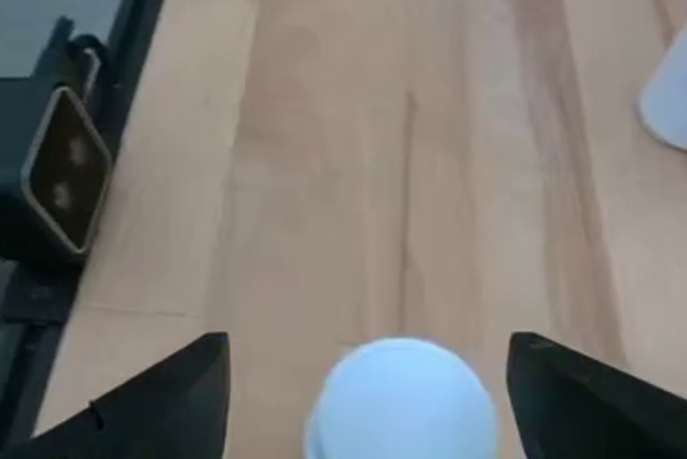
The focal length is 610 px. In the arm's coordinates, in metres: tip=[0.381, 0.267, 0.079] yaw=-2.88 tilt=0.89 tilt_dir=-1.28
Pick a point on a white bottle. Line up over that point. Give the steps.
White bottle: pixel (403, 441)
Spot straight below the gripper: (366, 384)
Gap right in the picture ≈ 0.006 m
Gap up in the picture ≈ -0.011 m
Picture right, in the arm's axes = (cos(yaw), sin(yaw)) = (cos(-2.88), sin(-2.88)) = (-0.966, -0.259)
Picture up, in the arm's axes = (-sin(yaw), cos(yaw)) = (0.259, -0.966)
Move = gap right × picture right + gap up × picture up = 0.006 × (-0.966, -0.259) + (-0.011) × (0.259, -0.966) = (-0.009, 0.009) m
New position = tip + move = (0.381, 0.267) + (-0.009, 0.009) = (0.372, 0.276) m
Length of the move = √((-0.009)² + 0.009²) = 0.013 m
Lined up before moving (within 0.02 m)? 0.013 < 0.02, so yes
